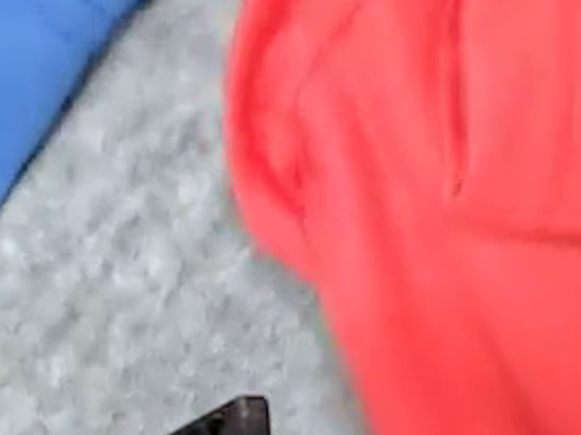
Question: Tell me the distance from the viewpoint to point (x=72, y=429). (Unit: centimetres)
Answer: 18.2 cm

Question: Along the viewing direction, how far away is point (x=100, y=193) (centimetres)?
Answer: 17.3 cm

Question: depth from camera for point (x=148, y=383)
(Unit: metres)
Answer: 0.181 m

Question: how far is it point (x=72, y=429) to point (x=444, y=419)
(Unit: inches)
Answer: 2.8 in

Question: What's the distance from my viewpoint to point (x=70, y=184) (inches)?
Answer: 6.8 in

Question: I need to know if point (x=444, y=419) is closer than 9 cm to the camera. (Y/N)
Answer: N

